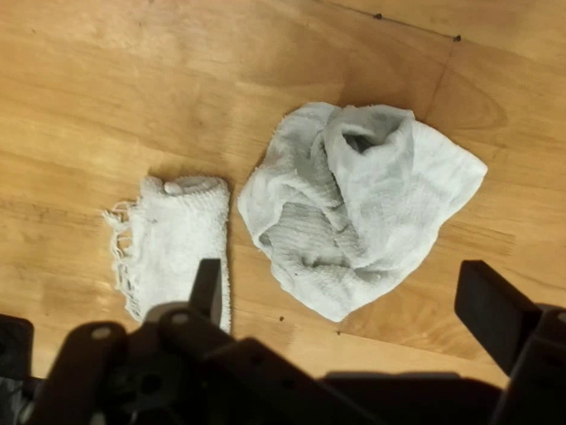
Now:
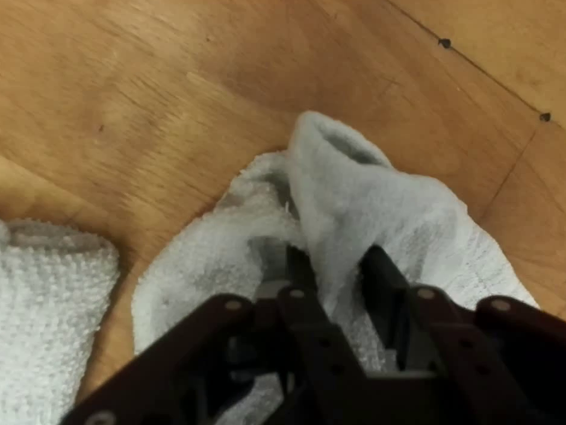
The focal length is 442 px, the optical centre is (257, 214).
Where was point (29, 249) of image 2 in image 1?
[192, 193]
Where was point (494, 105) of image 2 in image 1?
[420, 43]
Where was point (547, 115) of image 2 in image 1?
[458, 37]
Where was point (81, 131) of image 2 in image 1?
[192, 128]
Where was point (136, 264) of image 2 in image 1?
[236, 186]
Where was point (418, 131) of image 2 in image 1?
[374, 73]
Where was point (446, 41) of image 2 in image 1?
[378, 15]
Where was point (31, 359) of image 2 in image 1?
[204, 237]
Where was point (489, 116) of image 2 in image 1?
[417, 50]
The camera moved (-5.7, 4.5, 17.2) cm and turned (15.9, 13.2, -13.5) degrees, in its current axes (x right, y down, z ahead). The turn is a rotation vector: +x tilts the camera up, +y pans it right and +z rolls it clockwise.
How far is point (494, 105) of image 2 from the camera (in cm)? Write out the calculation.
In image 1: (420, 43)
Lens distortion: small
Without the rotation = (420, 43) rotated by (-15.9, -13.2, 13.5) degrees = (324, 205)
Shift in x = 324 - 494 = -170 px
Pixels from centre = 324 - 257 = 67 px
Depth = (focal length * move right - pixels from centre * move ahead) / shift = (442 * (-5.7) - 67 * 17.2) / (-170) = (-2519.4 - 1152.4) / (-170) = -3671.8 / (-170) = 21.6 cm
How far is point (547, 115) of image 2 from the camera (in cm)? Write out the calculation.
In image 1: (458, 37)
Lens distortion: small
Without the rotation = (458, 37) rotated by (-15.9, -13.2, 13.5) degrees = (355, 209)
Shift in x = 355 - 547 = -192 px
Pixels from centre = 355 - 257 = 98 px
Depth = (focal length * move right - pixels from centre * move ahead) / shift = (442 * (-5.7) - 98 * 17.2) / (-192) = (-2519.4 - 1685.6) / (-192) = -4205 / (-192) = 21.9 cm
